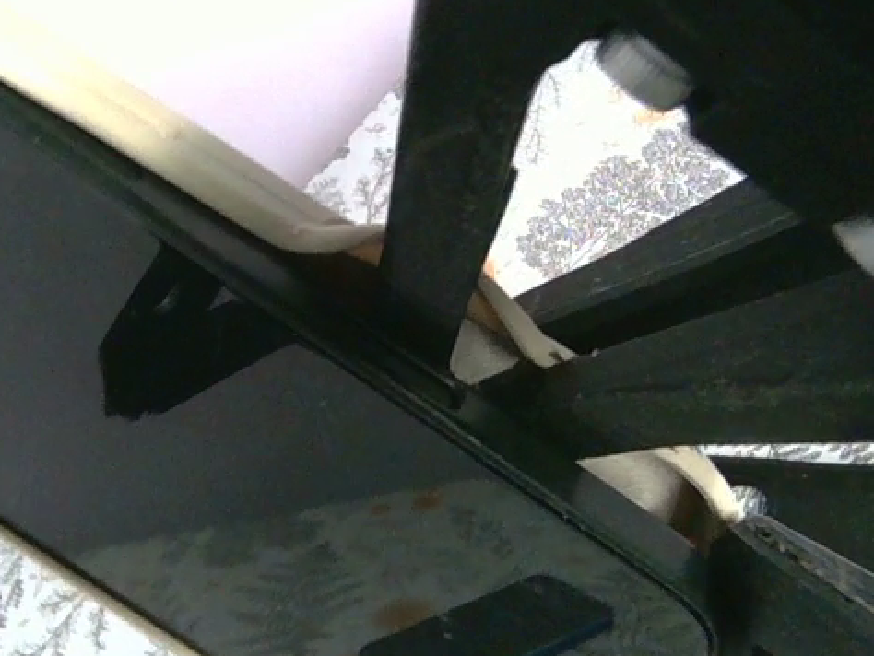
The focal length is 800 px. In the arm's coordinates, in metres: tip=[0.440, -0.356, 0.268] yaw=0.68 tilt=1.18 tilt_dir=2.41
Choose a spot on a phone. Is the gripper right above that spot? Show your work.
Phone: at (8, 334)
Where the gripper would land: (350, 568)
Offset right in the picture ≈ -0.031 m
Offset up in the picture ≈ 0.021 m
Picture right, in the arm's axes = (cos(yaw), sin(yaw)) = (cos(0.68), sin(0.68)) = (0.778, 0.629)
Picture up, in the arm's axes = (-sin(yaw), cos(yaw)) = (-0.629, 0.778)
Move = offset right × picture right + offset up × picture up = -0.031 × (0.778, 0.629) + 0.021 × (-0.629, 0.778) = (-0.037, -0.003) m
Target = tip + move = (0.440, -0.356) + (-0.037, -0.003) = (0.403, -0.359) m
Length of the move = √((-0.037)² + (-0.003)²) = 0.037 m
Lined up (within 0.02 m)? 0.037 ≥ 0.02, so no
